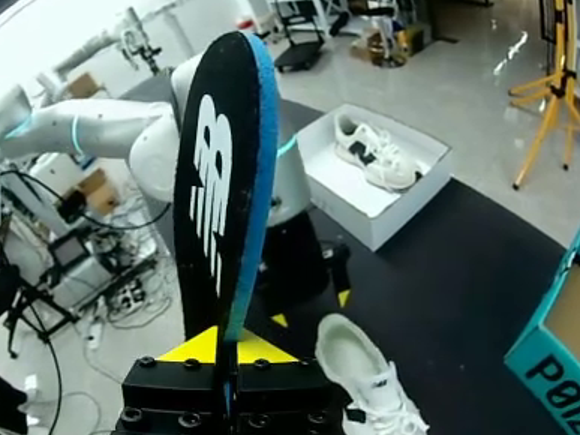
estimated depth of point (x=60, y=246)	5 ft
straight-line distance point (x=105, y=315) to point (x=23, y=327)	3 ft
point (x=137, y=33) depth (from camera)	4 ft
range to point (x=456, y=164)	6 ft
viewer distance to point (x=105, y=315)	6 ft
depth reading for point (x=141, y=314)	5 ft
